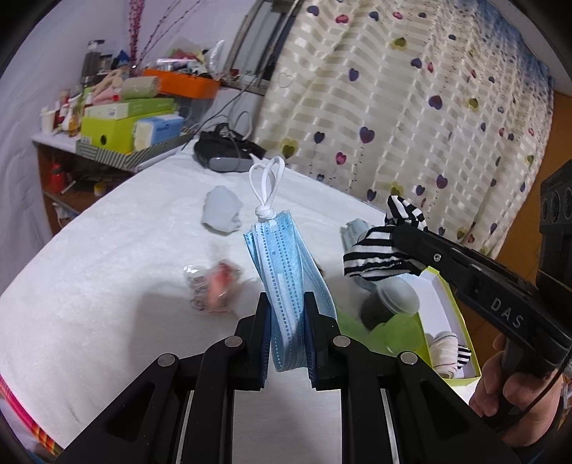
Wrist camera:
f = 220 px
Operator: what is distance of the spot at 423,91 to the camera
(in m) Digits only.
Robot: 0.559
Operator: Depth of the spot at 289,299 from the viewer (m)? Digits only.
Robot: 0.104
Operator: Give me the direct distance from the spot at 423,91 to the spot at 289,299. (in m) Digits only.
Robot: 0.908
